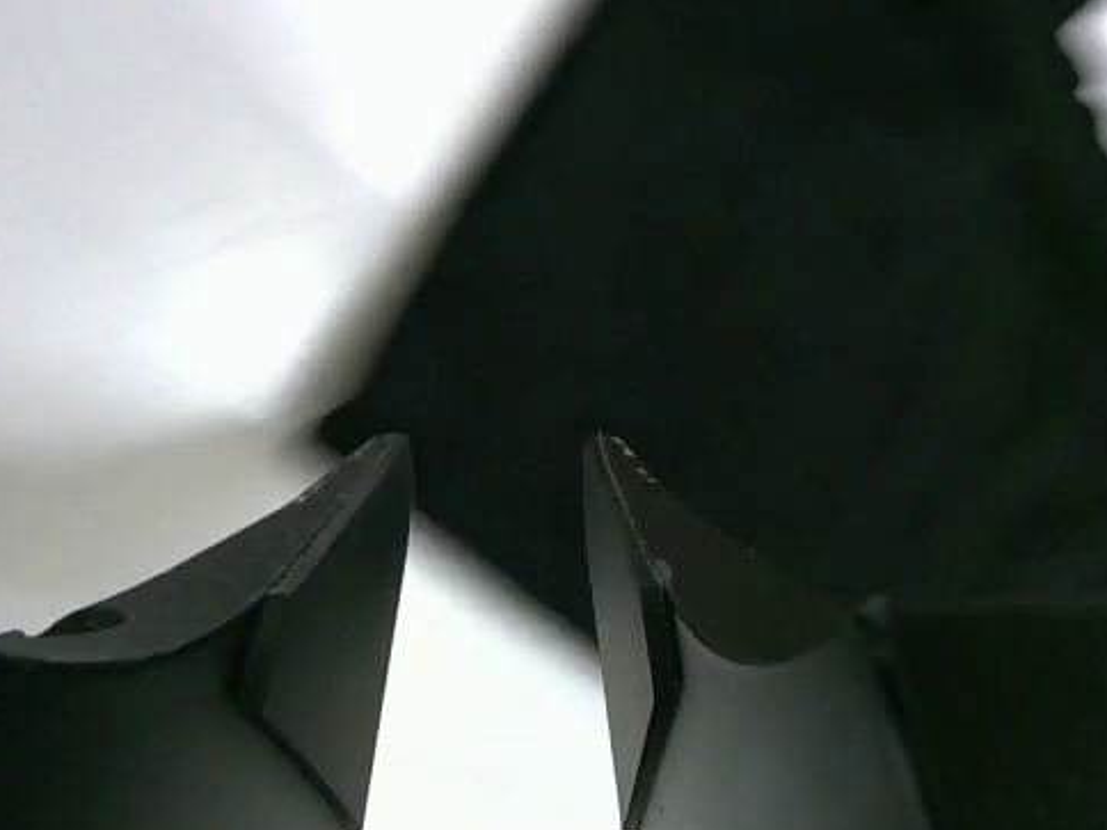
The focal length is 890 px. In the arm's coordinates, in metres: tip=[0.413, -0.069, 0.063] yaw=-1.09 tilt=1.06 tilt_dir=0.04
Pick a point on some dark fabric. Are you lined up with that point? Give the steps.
Dark fabric: pixel (803, 236)
Spot straight below the gripper: (358, 442)
Offset right in the image ≈ 0.145 m
Offset up in the image ≈ 0.056 m
Image right, in the arm's axes = (cos(yaw), sin(yaw)) = (cos(-1.09), sin(-1.09)) = (0.462, -0.887)
Image up, in the arm's axes = (-sin(yaw), cos(yaw)) = (0.887, 0.462)
Move = offset right × image right + offset up × image up = 0.145 × (0.462, -0.887) + 0.056 × (0.887, 0.462) = (0.117, -0.103) m
Goal = tip + move = (0.413, -0.069) + (0.117, -0.103) = (0.530, -0.172) m
Distance to move = √(0.117² + (-0.103)²) = 0.156 m
Lined up (within 0.02 m)? 0.156 ≥ 0.02, so no
